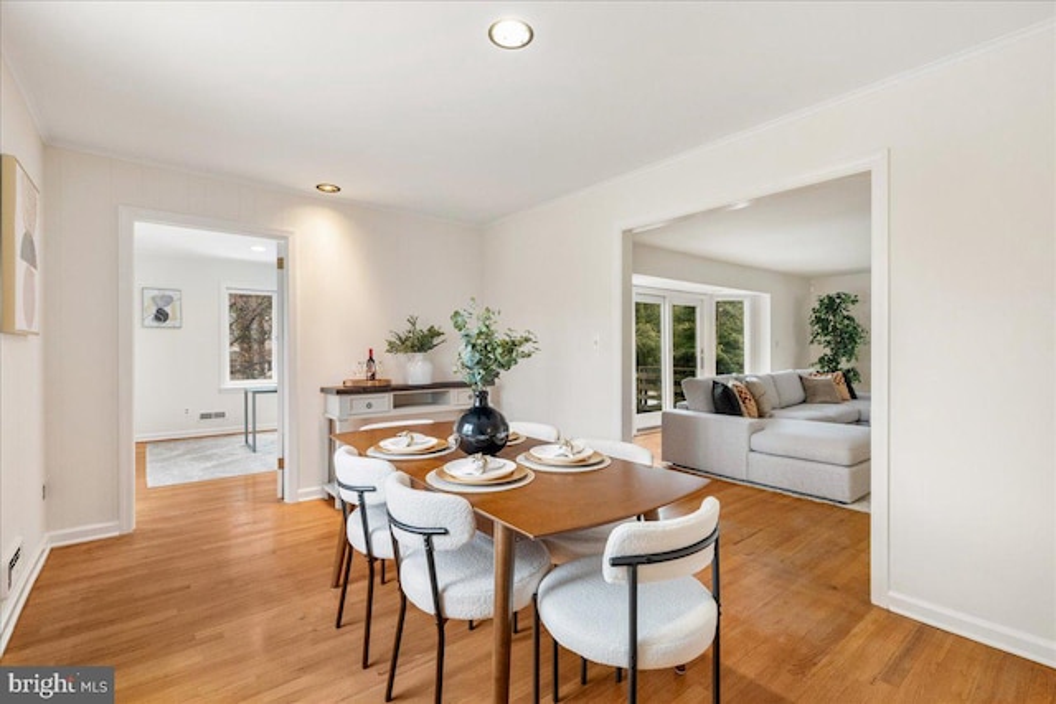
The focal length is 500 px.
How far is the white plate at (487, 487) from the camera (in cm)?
169.2
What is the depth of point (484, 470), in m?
1.80
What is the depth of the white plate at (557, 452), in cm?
205.7
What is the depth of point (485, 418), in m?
2.04
